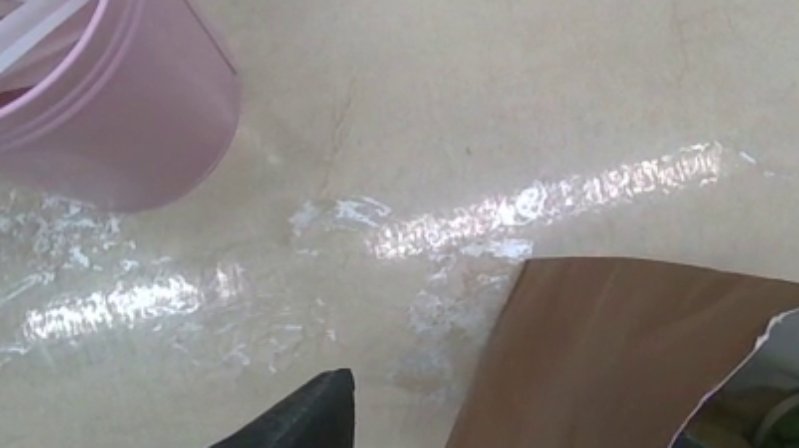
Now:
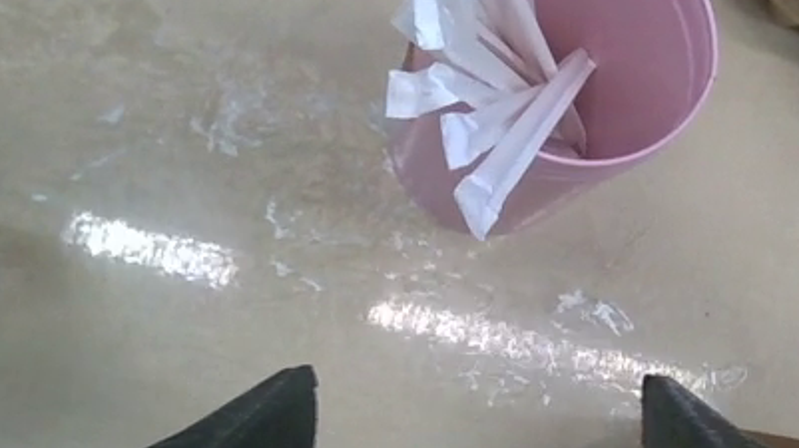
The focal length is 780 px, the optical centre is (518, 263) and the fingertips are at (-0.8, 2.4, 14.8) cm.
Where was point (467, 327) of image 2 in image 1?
[205, 306]
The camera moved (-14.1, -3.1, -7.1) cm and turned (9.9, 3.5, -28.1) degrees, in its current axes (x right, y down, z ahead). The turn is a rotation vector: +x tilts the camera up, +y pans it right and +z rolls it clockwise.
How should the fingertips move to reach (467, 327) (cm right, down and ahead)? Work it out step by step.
Match in image 1: (205, 306)
Lens distortion: small
Corrected for the turn = (205, 306) rotated by (-9.9, -3.5, 28.1) degrees = (132, 270)
Disparity in x = 132 - 467 = -335 px
Pixels from centre = 132 - 518 = -386 px
Depth = (focal length * move right - pixels from centre * move ahead) / disparity = (780 * (-14.1) - (-386) * (-7.1)) / (-335) = (-10998 - 2740.6) / (-335) = -13738.6 / (-335) = 41.0 cm
Right of the camera = (x - centre x) * depth / focal length = (467 - 518) * 41.0 / 780 = -2.7 cm
Down from the camera = (y - centre y) * depth / focal length = (327 - 263) * 41.0 / 780 = 3.4 cm
Offset = (right, down, depth) - fingertips = (-2.7, 3.4, 41.0) - (-0.8, 2.4, 14.8) = (-1.9, 1.0, 26.2) cm
Between the fingers? no
